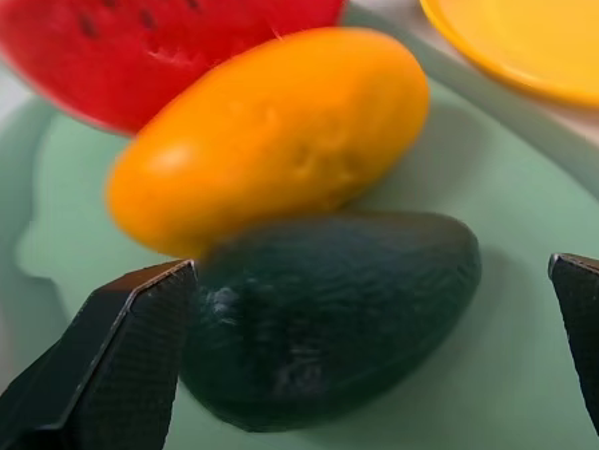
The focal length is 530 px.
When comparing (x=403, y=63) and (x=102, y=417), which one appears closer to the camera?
(x=102, y=417)

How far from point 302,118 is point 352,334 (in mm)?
69

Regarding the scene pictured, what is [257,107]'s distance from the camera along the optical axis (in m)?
0.16

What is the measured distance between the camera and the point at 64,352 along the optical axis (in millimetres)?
65

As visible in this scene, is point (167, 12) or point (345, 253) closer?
point (345, 253)

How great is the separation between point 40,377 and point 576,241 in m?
0.15

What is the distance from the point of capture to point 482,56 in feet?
0.71

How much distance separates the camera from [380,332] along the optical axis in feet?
0.40

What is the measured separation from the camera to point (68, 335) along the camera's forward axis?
68mm

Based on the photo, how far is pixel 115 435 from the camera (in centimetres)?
6.5

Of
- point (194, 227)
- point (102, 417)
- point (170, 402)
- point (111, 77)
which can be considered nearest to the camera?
point (102, 417)

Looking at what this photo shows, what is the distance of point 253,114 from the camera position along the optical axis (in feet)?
0.52

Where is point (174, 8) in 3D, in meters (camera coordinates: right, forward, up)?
(-0.049, 0.213, 0.085)

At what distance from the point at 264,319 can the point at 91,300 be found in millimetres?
51

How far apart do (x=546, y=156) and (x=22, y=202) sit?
0.22 metres

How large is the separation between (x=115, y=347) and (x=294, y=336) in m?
0.06

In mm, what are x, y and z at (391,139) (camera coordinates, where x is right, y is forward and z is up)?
(30, 171, 27)

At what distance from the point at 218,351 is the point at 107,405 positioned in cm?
5.8

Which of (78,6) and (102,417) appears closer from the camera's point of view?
(102,417)

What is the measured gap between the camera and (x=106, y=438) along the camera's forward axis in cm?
6.3

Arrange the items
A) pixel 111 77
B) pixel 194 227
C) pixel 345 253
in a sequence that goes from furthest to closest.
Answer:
pixel 111 77
pixel 194 227
pixel 345 253

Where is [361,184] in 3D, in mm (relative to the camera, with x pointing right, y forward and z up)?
(20, 173, 13)

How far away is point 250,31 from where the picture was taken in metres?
0.23
